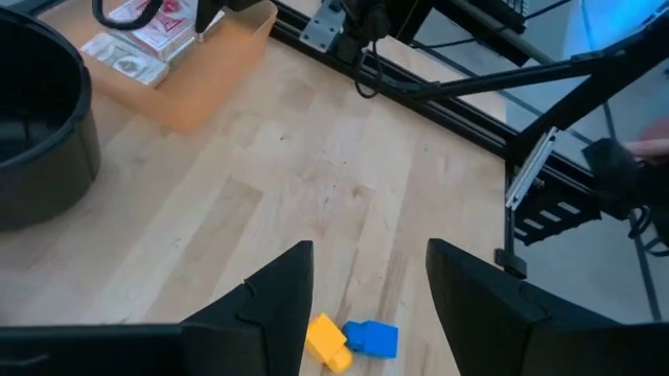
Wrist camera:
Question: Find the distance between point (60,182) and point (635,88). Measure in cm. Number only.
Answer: 441.1

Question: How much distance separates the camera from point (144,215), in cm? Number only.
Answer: 37.1

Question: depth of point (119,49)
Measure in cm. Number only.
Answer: 43.7

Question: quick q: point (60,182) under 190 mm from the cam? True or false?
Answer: false

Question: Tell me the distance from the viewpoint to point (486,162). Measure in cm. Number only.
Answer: 62.0

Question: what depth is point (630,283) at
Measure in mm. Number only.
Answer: 1895

